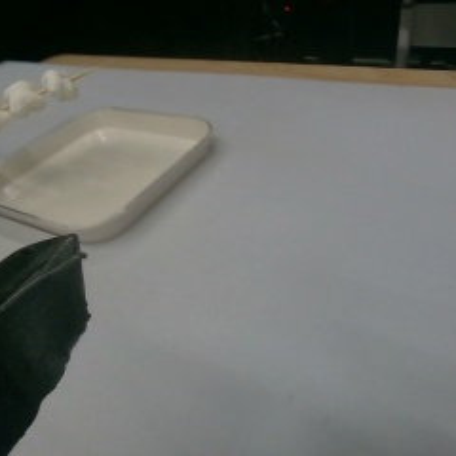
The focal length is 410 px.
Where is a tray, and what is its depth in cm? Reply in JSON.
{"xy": [154, 194], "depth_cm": 27.8}
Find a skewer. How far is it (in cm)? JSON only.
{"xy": [19, 97], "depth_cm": 28.2}
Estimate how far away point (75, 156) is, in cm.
35.9
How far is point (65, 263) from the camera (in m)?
0.078
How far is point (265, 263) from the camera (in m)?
0.230
